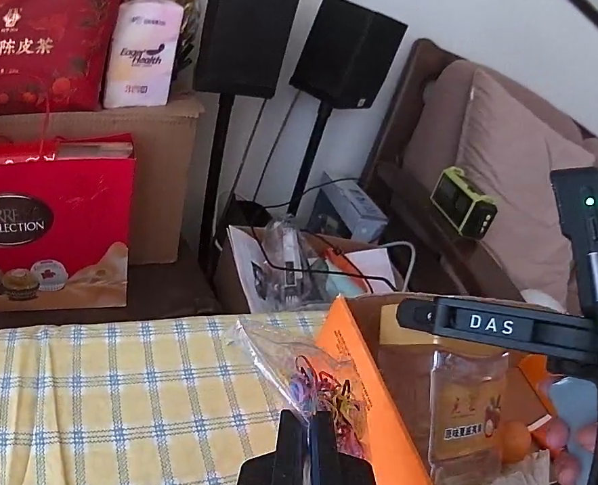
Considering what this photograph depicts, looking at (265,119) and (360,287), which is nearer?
(360,287)

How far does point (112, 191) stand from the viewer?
0.48 m

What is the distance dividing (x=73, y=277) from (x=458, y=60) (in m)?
1.01

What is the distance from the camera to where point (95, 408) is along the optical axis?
255 millimetres

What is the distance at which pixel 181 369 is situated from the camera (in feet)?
1.01

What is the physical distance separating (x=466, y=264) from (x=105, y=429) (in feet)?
2.00

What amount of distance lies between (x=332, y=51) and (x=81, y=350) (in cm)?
71.7

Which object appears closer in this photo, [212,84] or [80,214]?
[80,214]

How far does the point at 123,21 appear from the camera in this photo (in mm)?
490

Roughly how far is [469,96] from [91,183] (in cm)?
82.1

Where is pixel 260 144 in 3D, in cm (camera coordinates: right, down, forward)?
(-9.2, -23.8, 99.1)

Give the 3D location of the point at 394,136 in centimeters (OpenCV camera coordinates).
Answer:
(24.4, -28.2, 105.2)

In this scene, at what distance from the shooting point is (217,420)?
27.9 centimetres

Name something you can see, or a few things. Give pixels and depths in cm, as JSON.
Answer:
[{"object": "checked tablecloth", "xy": [51, 416], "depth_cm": 23.5}, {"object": "orange ball", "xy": [515, 443], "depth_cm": 29.1}, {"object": "jar", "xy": [467, 402], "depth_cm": 23.9}, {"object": "sofa", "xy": [511, 172], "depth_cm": 89.5}]

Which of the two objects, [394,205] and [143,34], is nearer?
[143,34]

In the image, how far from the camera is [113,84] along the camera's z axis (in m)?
0.53

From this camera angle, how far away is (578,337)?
150 mm

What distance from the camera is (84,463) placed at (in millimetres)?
218
